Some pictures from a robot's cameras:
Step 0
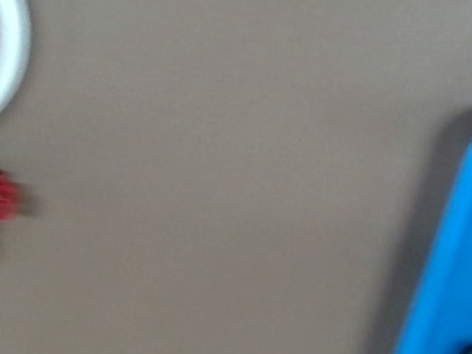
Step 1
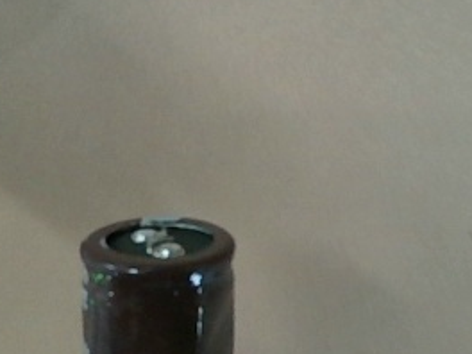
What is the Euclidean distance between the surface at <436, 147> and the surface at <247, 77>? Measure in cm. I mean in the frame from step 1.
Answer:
6.2 cm.
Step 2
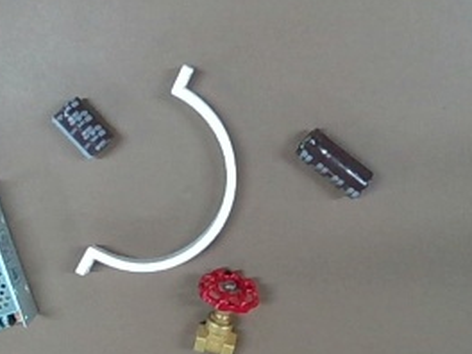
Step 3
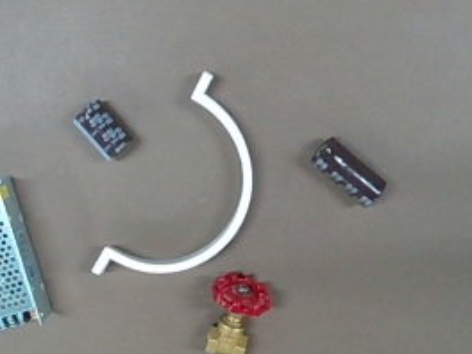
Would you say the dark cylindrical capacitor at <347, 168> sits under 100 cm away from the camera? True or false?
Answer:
True.
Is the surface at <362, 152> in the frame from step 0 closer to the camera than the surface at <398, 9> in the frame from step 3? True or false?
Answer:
True.
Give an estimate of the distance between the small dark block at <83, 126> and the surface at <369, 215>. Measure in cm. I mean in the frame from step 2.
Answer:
25.6 cm.
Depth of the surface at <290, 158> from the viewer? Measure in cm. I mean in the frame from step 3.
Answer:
61.1 cm.
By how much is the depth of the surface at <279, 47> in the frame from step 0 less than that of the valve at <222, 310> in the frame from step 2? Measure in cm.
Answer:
10.7 cm.
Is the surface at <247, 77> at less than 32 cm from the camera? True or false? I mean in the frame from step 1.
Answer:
True.
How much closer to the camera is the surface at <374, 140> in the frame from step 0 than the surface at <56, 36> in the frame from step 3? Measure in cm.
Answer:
10.9 cm.
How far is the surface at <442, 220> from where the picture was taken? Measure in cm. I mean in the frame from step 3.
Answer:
61.9 cm.
